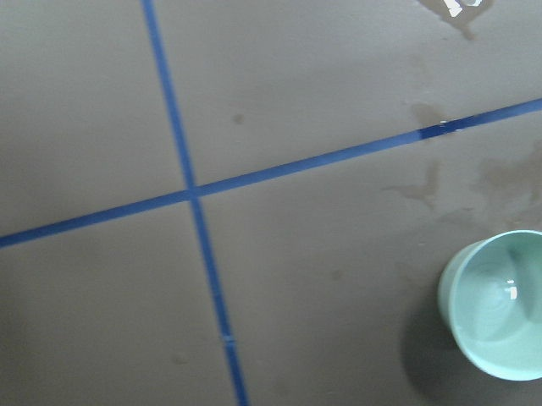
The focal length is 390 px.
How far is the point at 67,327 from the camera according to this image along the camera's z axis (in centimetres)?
34.3

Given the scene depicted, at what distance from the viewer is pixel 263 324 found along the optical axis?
13.78 inches

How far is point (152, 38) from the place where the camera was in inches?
13.93

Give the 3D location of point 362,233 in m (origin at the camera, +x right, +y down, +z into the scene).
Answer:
(0.083, 0.025, 0.356)

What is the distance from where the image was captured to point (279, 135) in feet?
1.168

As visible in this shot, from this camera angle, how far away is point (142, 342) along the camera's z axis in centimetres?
34.5

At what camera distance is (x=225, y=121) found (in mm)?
354

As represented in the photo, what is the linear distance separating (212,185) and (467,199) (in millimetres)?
233

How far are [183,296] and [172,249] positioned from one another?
1.69 inches

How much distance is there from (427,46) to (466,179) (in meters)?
0.128

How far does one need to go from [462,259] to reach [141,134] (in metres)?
0.301

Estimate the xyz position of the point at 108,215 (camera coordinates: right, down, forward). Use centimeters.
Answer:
(-14.3, 0.9, 34.8)

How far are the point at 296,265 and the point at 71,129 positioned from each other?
234 mm

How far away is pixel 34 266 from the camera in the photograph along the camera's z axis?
0.344 m

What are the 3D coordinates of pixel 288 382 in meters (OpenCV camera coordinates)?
(0.015, 0.157, 0.349)

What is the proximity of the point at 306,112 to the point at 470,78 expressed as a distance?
0.156 metres

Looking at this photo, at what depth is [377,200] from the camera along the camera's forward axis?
0.357 m

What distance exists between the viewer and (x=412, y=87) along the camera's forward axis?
1.184ft
